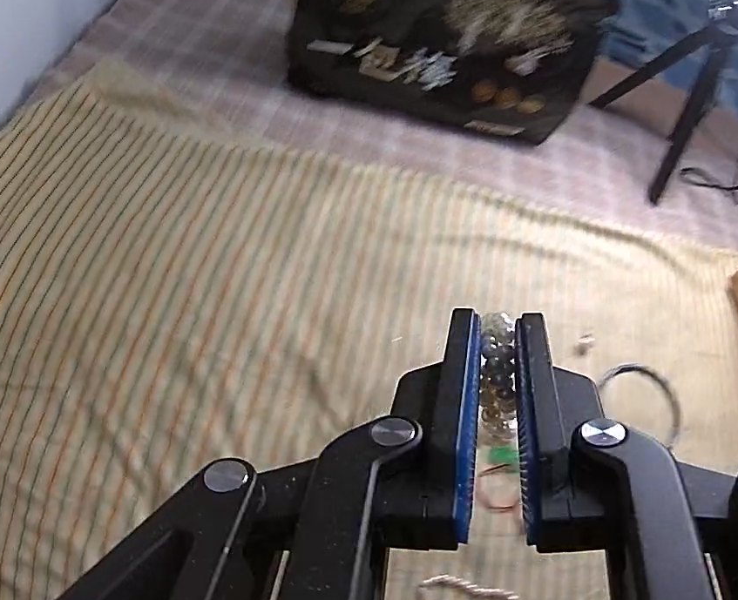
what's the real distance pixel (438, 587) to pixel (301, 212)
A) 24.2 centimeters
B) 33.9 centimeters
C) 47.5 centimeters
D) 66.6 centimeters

A

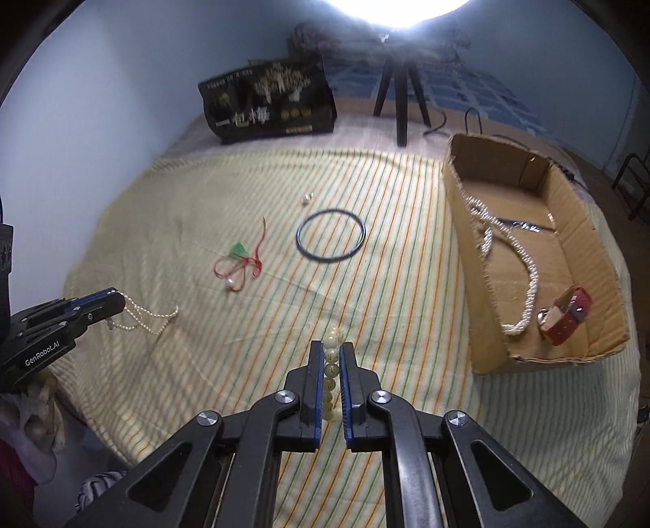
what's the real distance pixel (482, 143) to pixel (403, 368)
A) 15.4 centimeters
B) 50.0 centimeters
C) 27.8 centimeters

C

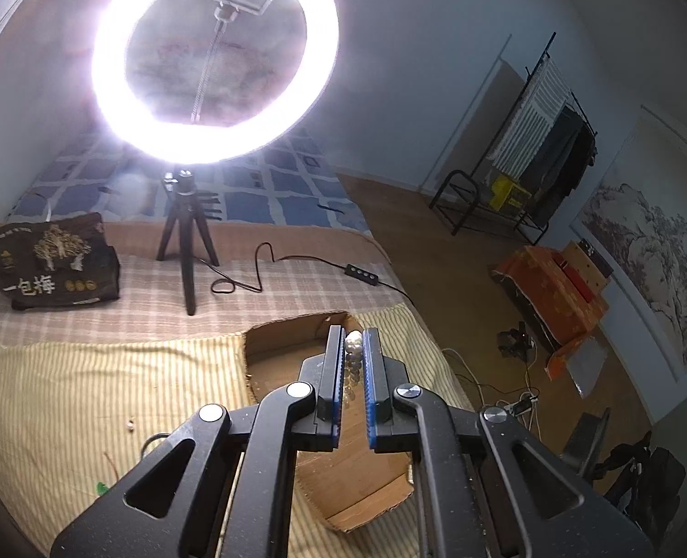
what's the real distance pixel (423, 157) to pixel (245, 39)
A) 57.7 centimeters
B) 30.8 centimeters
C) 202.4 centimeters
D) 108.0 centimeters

C

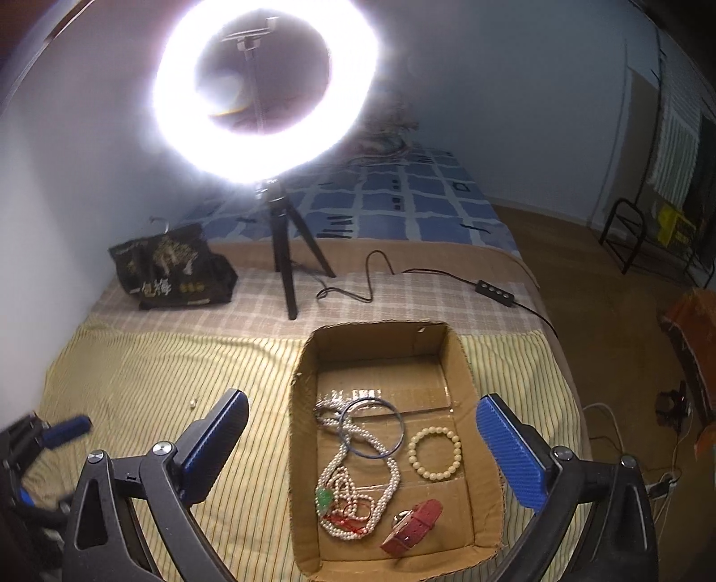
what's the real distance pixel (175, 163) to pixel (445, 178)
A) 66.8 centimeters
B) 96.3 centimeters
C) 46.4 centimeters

B

